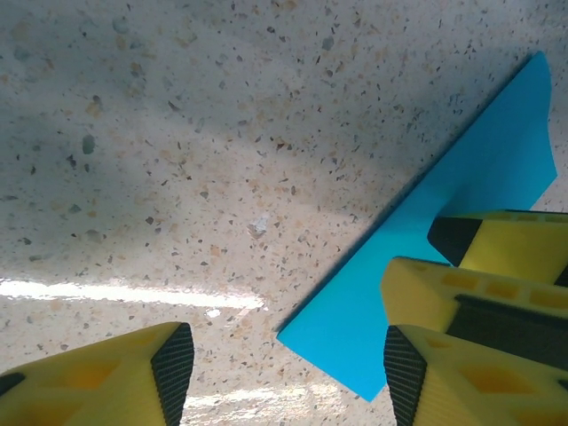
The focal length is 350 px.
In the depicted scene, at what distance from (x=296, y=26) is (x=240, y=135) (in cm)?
4.1

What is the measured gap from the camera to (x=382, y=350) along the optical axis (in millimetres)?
193

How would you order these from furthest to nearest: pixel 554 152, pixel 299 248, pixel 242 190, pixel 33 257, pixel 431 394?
pixel 554 152 > pixel 299 248 > pixel 242 190 > pixel 33 257 > pixel 431 394

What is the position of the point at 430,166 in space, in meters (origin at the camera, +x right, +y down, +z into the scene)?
(0.071, -0.022, 0.167)

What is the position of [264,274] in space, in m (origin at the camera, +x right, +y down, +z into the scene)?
(-0.008, 0.026, 0.143)

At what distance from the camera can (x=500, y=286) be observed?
0.102 metres

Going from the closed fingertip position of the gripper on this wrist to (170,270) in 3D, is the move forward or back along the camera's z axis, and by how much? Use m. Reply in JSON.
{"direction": "forward", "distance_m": 0.030}

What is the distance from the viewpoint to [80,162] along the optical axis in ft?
0.325

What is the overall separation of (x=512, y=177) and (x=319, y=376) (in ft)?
0.526

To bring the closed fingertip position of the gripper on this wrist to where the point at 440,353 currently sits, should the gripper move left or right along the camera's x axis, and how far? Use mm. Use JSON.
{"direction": "right", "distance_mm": 31}

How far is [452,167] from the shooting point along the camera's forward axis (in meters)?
0.174

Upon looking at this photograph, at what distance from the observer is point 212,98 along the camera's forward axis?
4.34 inches

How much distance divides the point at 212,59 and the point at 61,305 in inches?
3.62

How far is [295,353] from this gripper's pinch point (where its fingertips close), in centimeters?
8.2

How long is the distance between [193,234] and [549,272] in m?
0.154

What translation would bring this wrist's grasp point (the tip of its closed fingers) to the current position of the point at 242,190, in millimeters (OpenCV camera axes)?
(-16, -42, 33)

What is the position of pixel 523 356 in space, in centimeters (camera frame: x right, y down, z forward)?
(6.1, 3.7, 8.7)

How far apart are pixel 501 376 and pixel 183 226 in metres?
0.098

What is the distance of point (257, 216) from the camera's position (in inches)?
5.22

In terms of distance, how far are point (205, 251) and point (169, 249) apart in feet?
0.042

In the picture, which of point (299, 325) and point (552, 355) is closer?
point (552, 355)

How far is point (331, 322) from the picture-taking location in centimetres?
16.8

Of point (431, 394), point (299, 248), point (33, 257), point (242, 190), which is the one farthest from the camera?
point (299, 248)

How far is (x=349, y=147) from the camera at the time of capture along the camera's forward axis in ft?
0.463

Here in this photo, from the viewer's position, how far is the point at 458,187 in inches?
7.18

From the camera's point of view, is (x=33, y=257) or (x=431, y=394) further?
(x=33, y=257)

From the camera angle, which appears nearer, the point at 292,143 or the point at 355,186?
the point at 292,143
